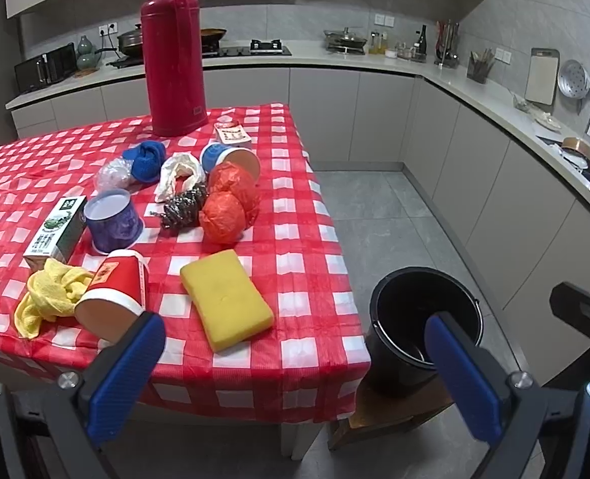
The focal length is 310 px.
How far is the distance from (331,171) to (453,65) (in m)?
1.395

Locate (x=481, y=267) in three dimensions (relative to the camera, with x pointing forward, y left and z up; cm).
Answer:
(138.0, -96.3, -15.4)

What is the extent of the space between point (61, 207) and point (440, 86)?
189.2 centimetres

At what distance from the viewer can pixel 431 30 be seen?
190.6cm

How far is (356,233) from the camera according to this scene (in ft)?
5.565

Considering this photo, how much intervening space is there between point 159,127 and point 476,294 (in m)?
1.570

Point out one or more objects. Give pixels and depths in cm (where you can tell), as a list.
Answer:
- milk carton (56, 230): 31.9 cm
- red paper cup (114, 291): 23.7 cm
- blue-and-tan cup (230, 160): 41.5 cm
- yellow sponge (225, 301): 28.5 cm
- clear plastic wad (113, 175)
- purple cup (113, 221): 33.0 cm

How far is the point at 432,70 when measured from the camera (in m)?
1.750

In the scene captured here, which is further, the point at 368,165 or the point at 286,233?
the point at 368,165

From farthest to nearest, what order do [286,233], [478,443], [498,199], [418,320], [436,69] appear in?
[436,69] > [498,199] > [478,443] > [418,320] > [286,233]

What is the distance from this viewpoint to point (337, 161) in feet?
6.922

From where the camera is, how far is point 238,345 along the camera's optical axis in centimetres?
27.4

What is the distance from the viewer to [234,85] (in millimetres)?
1645

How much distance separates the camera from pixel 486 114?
117.4 cm

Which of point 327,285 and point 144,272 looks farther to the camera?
point 327,285

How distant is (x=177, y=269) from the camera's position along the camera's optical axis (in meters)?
0.338

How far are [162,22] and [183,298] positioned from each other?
49.9cm

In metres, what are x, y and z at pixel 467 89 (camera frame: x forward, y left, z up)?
(1.418, -0.995, 0.850)
